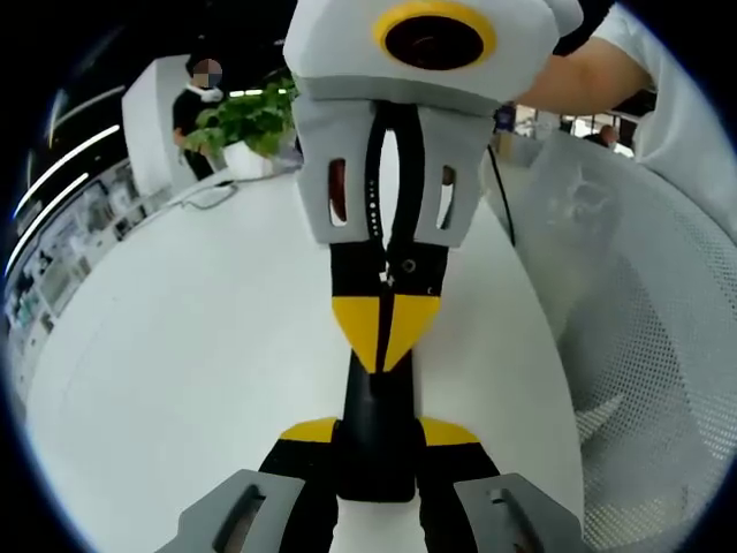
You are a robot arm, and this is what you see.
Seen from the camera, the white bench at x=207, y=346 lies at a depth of 16.3 cm.
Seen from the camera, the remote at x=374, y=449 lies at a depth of 10.3 cm.
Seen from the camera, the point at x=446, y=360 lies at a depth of 15.0 cm.
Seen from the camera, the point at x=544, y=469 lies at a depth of 8.8 cm.
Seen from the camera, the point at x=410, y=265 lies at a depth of 10.1 cm.
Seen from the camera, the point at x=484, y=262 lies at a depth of 22.5 cm.
